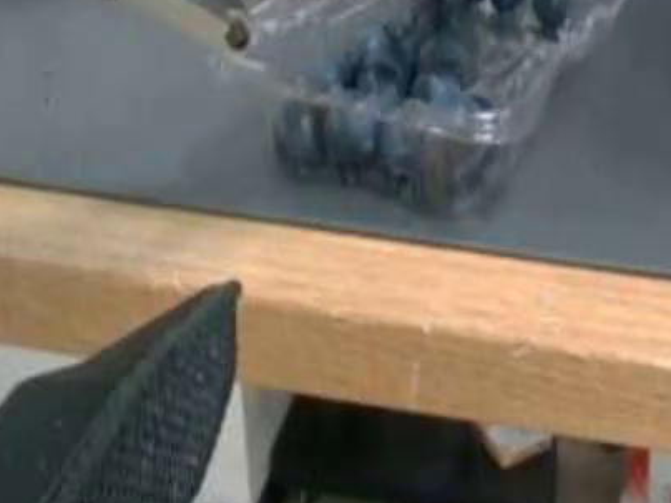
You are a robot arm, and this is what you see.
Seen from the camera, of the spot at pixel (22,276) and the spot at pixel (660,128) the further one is the spot at pixel (660,128).
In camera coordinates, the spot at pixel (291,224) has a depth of 10.0in.
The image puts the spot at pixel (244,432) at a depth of 45.2in.
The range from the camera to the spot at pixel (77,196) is 10.6in.
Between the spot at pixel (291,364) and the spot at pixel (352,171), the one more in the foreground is the spot at pixel (291,364).
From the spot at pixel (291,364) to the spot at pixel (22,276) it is 3.0in.
